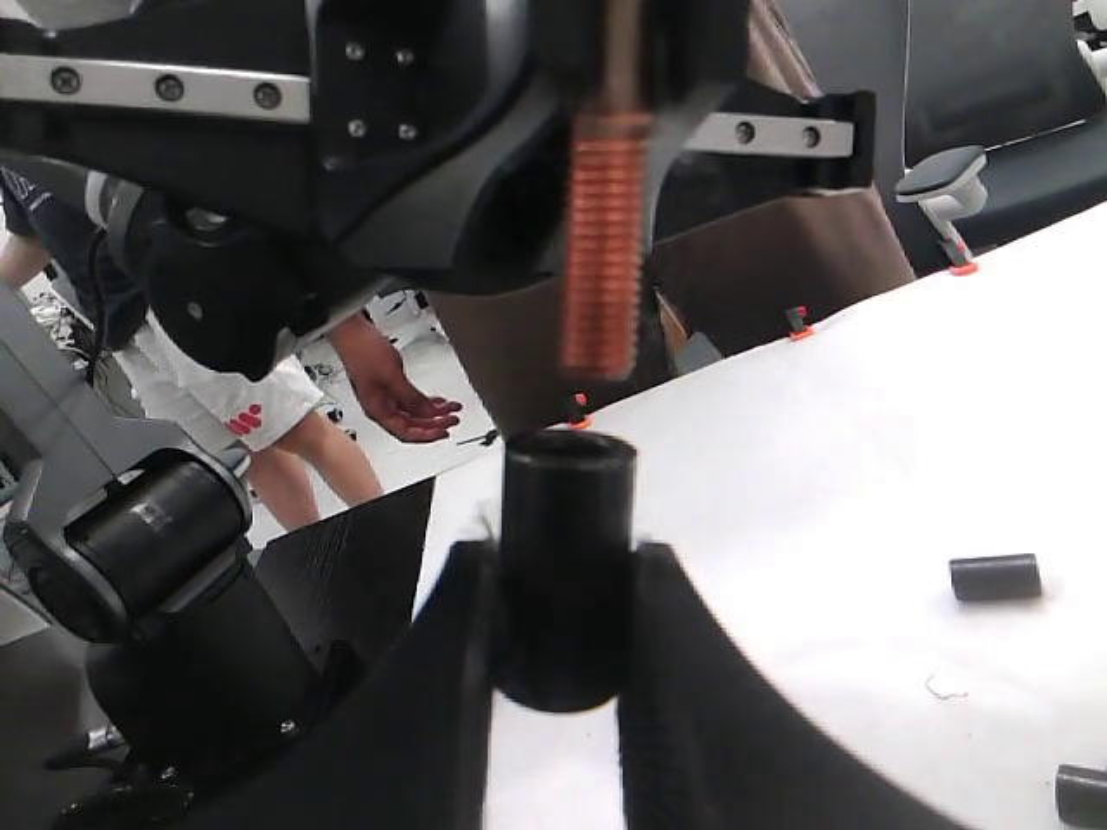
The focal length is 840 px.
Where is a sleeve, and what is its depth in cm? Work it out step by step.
Location: (563, 519)
Edge pixels: (561, 713), (569, 428)
Apparent span = sqrt((569 - 561)^2 + (713 - 428)^2) = 285 px
Physical span: about 3.6 cm
Distance = focal length * physical span / apparent span = 840 * 3.6 / 285 = 10.6 cm
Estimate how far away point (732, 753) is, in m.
0.071
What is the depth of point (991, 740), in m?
0.307
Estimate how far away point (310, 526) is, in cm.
73.3
